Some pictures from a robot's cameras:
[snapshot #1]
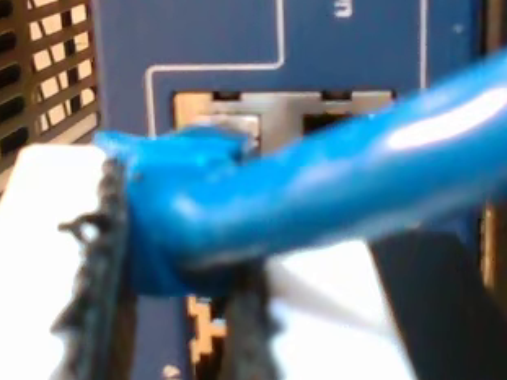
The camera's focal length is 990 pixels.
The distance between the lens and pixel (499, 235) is 99 millimeters.
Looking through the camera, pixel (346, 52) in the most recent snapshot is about 107 millimeters away.
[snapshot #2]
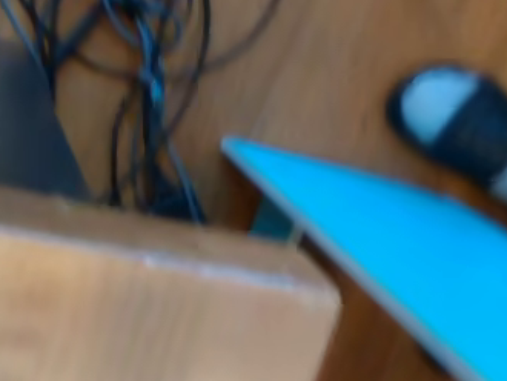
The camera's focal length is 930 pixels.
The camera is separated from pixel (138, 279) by 273 millimeters.
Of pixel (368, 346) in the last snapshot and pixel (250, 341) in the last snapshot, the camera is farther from pixel (368, 346) in the last snapshot.
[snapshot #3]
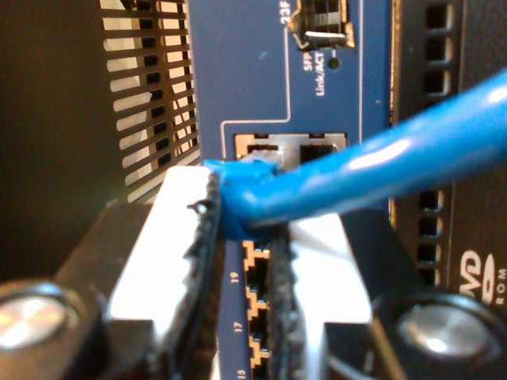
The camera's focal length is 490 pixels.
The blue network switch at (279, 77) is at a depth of 103 millimeters.
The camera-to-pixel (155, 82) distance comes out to 403 millimeters.
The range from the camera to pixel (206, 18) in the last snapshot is 103 millimeters.
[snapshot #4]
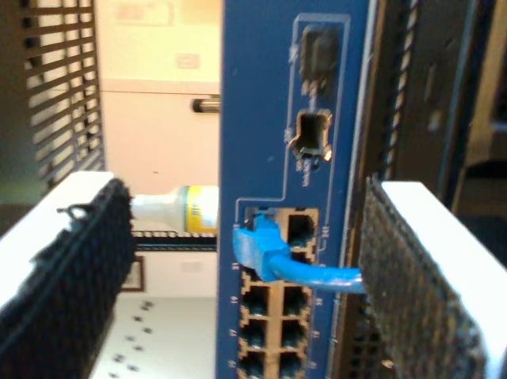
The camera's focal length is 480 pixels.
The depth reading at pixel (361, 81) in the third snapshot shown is 98 millimeters.
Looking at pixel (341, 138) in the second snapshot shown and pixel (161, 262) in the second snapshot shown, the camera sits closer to pixel (161, 262) in the second snapshot shown.
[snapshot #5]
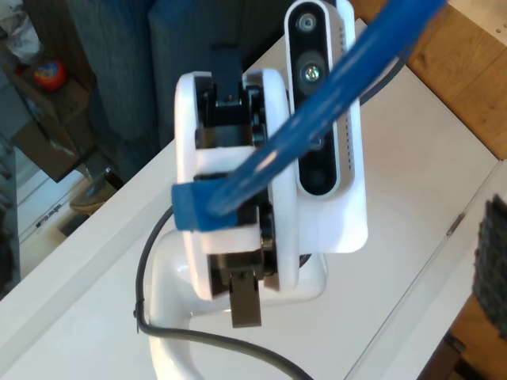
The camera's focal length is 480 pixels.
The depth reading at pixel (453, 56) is 1764 millimeters.
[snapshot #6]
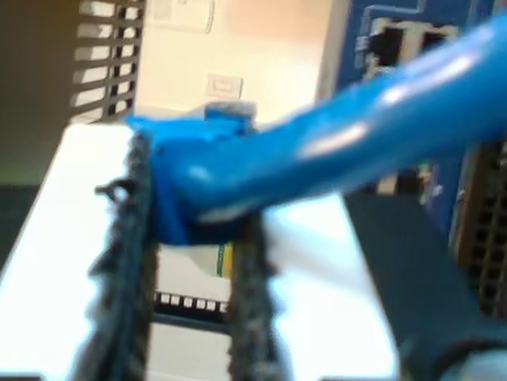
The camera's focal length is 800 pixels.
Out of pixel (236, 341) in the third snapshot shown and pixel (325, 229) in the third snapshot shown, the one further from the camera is pixel (236, 341) in the third snapshot shown.
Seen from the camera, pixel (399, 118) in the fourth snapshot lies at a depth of 140 millimeters.
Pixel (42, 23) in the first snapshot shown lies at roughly 449 millimeters from the camera.
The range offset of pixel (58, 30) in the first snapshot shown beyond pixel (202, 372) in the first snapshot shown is 341 millimeters.
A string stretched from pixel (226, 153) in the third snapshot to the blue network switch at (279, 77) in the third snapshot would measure 21 millimeters.
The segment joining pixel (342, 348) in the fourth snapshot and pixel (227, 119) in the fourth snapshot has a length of 93 millimeters.
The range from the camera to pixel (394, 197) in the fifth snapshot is 1706 millimeters.
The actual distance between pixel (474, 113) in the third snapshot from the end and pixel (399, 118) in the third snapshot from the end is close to 21 millimeters.
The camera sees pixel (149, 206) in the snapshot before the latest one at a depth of 1456 millimeters.
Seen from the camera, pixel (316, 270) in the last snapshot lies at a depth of 79 millimeters.
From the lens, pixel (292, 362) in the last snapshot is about 67 millimeters away.
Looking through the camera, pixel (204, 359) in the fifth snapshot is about 1296 millimeters away.
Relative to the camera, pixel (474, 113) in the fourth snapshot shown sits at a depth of 139 millimeters.
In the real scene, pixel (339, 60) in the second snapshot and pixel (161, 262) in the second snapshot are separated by 343 millimeters, point to point.
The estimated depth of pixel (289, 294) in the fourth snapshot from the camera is 180 millimeters.
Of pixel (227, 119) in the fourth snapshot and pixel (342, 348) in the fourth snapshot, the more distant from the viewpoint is pixel (342, 348) in the fourth snapshot.
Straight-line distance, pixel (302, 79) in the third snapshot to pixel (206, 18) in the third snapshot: 24 millimeters.
